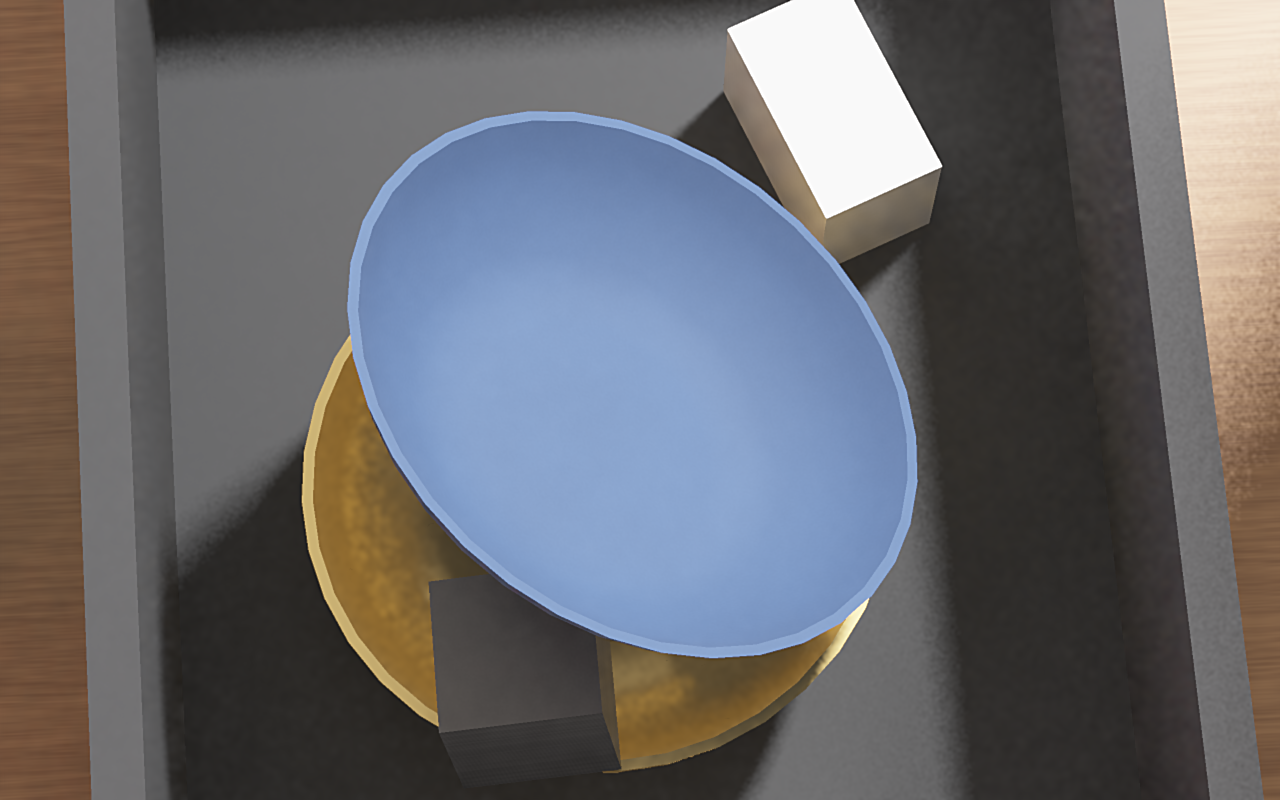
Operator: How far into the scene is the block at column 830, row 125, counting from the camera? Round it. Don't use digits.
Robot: one hundred sixteen centimetres
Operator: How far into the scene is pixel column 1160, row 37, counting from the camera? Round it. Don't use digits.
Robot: one hundred nine centimetres
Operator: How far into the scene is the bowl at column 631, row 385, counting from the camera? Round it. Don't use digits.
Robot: one hundred ten centimetres
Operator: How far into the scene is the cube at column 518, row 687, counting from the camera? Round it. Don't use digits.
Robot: one hundred five centimetres
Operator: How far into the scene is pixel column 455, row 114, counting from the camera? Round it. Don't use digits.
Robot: one hundred twenty-one centimetres
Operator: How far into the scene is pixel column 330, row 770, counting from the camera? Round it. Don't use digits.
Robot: one hundred fifteen centimetres
